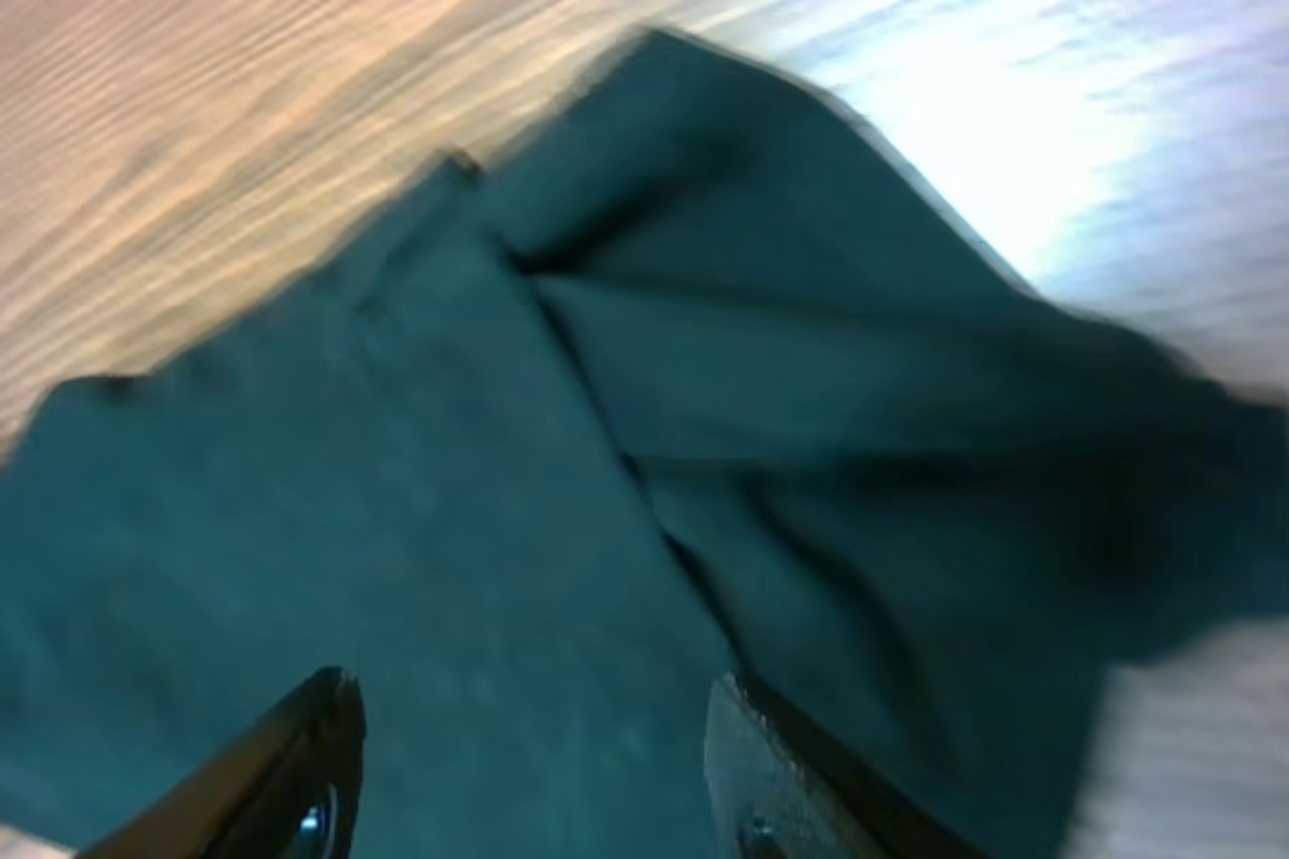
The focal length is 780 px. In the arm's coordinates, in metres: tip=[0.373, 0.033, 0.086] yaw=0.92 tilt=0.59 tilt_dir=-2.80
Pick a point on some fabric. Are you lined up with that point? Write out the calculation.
Fabric: pixel (652, 430)
Where the gripper would land: (721, 549)
Offset right in the image ≈ -0.015 m
Offset up in the image ≈ 0.025 m
Image right, in the arm's axes = (cos(yaw), sin(yaw)) = (cos(0.92), sin(0.92)) = (0.606, 0.796)
Image up, in the arm's axes = (-sin(yaw), cos(yaw)) = (-0.796, 0.606)
Move = offset right × image right + offset up × image up = -0.015 × (0.606, 0.796) + 0.025 × (-0.796, 0.606) = (-0.029, 0.003) m
Goal = tip + move = (0.373, 0.033) + (-0.029, 0.003) = (0.344, 0.036) m
Distance to move = √((-0.029)² + 0.003²) = 0.029 m
Lined up (within 0.02 m)? 0.029 ≥ 0.02, so no
